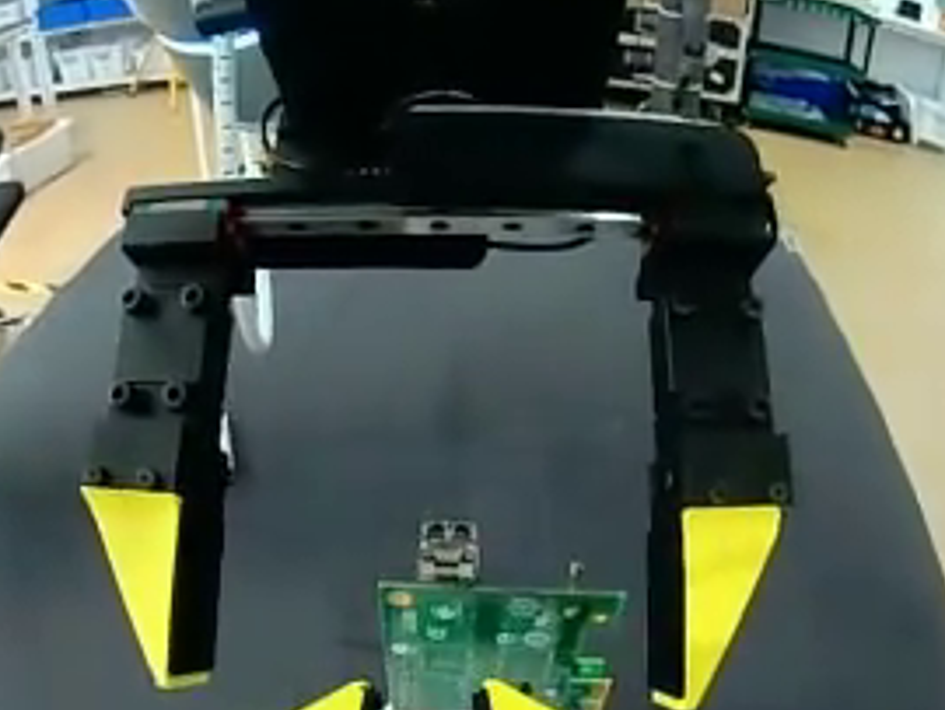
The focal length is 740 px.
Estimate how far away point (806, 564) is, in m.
0.366
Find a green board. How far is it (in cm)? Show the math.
Pixel: (456, 638)
Opposite edges: (385, 649), (595, 654)
Span in pixels = √((595 − 385)² + (654 − 649)²) = 210 px
Physical span ≈ 6.0 cm
Depth = focal length × physical span / span in pixels = 740 × 6.0 / 210 = 21.1 cm
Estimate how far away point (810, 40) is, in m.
3.325
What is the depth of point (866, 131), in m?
3.329
